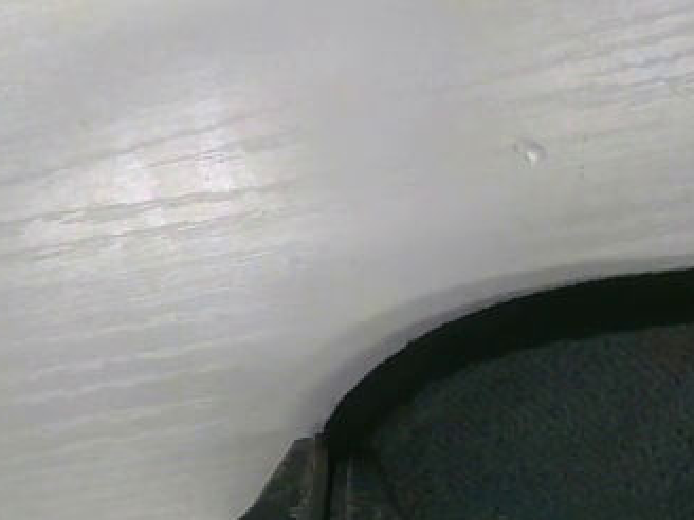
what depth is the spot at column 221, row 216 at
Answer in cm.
The spot at column 221, row 216 sits about 14.3 centimetres away.
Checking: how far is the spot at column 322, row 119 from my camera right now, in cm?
The depth is 14.1 centimetres.
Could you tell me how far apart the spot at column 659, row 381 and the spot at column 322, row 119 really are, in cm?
Around 7.6 centimetres, point to point.
